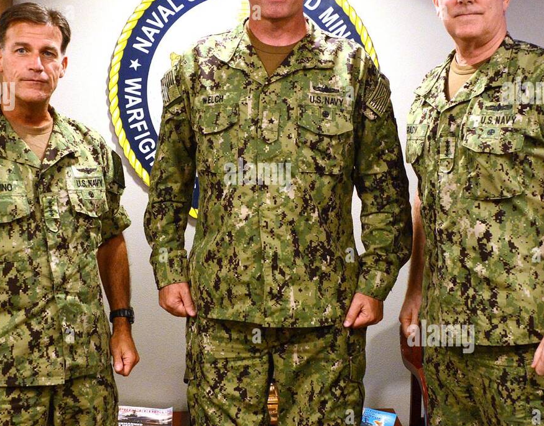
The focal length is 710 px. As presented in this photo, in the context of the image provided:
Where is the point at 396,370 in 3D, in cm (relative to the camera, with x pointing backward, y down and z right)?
(-332, 73, 58)

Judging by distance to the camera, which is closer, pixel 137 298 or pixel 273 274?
pixel 273 274

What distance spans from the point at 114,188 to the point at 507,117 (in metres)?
1.14

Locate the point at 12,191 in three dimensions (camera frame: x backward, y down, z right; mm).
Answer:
(-1888, -58, -697)

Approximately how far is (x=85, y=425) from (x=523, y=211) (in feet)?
4.25

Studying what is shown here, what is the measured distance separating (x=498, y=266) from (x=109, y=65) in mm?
1990

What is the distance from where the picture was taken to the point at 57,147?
1961 millimetres

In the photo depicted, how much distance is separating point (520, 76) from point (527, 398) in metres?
0.82

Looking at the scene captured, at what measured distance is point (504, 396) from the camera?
1.82 meters

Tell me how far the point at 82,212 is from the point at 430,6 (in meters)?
1.95

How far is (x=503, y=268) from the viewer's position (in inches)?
71.8

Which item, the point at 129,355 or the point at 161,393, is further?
the point at 161,393

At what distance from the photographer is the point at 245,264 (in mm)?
1898

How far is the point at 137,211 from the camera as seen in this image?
3.20 m

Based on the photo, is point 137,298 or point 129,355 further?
point 137,298

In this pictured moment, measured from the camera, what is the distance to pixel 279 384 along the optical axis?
1928 mm

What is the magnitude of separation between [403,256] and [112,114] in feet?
5.36

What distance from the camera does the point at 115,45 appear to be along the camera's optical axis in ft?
10.2

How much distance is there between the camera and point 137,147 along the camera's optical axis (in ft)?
10.2

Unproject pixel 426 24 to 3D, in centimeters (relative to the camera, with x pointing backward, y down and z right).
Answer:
(-316, -84, 69)

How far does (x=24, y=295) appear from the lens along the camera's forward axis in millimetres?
1871
